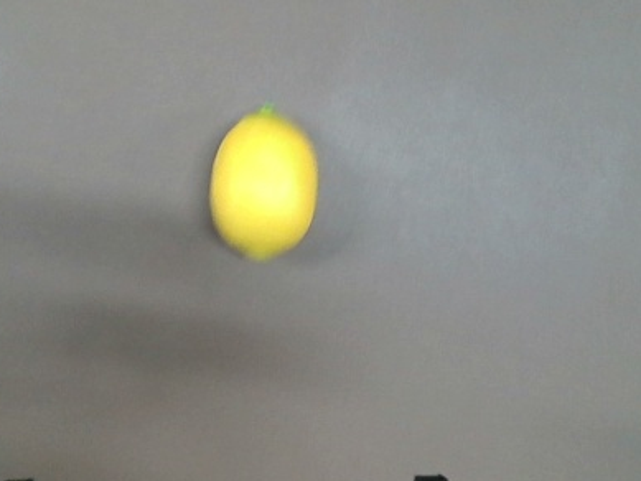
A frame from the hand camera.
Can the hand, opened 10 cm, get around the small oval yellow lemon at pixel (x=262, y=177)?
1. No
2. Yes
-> 2. Yes
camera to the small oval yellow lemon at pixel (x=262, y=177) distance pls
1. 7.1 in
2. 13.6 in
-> 2. 13.6 in
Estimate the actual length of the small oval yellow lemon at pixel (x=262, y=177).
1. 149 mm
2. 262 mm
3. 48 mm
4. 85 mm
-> 4. 85 mm
